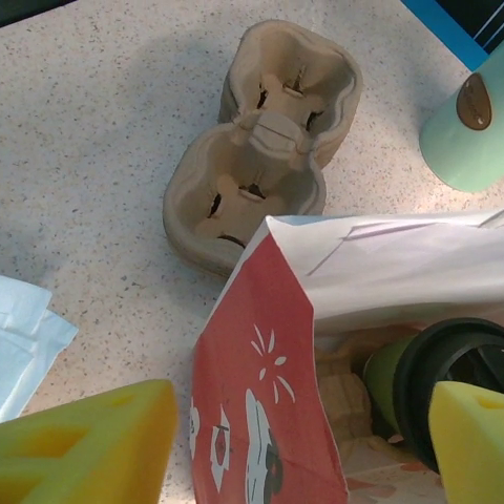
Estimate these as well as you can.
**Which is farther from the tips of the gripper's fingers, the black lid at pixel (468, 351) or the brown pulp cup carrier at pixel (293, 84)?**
The brown pulp cup carrier.

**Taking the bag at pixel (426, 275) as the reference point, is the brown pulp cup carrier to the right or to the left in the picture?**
Left.

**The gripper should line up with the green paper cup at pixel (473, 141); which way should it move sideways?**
Right.

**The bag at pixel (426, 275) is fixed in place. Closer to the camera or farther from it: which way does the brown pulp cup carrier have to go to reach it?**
Closer.

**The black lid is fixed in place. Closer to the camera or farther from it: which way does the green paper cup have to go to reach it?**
Closer.

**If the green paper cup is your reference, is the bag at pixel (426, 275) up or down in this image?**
Down.

